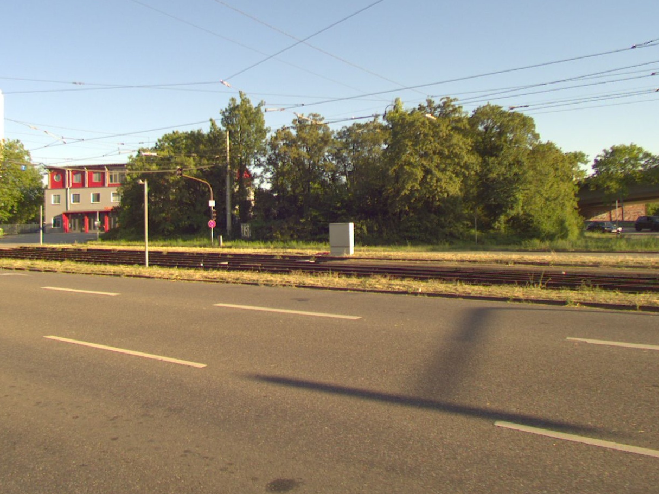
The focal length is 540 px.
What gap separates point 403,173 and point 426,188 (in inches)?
86.1

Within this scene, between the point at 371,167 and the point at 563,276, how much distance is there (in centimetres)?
3241

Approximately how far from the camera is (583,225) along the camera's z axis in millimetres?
52160

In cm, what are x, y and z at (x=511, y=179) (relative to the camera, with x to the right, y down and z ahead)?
(1381, -509, 4364)

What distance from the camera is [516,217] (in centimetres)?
4678

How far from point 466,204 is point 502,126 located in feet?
27.3

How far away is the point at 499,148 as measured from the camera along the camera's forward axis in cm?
4429

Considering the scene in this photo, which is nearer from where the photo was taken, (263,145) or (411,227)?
(411,227)

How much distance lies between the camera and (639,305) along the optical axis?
1004 cm

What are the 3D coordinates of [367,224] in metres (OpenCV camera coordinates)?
(3.01, -1.84, 45.07)

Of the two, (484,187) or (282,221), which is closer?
(484,187)

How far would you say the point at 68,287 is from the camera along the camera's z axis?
1375 centimetres

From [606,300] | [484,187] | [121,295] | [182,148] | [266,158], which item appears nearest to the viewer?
[606,300]

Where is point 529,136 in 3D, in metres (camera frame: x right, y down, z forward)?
(16.07, -8.85, 46.19)

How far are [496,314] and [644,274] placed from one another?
1033 cm

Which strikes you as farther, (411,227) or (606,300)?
(411,227)

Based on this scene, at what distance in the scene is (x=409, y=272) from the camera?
18295 millimetres

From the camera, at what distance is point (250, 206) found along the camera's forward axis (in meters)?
54.4

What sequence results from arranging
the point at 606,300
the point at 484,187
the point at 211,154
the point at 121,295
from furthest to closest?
the point at 211,154 > the point at 484,187 > the point at 121,295 > the point at 606,300

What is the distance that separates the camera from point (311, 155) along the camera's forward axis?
49209mm

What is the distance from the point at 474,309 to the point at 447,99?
1396 inches

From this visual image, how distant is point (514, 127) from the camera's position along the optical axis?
4260 centimetres

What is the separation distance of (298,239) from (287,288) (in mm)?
33099
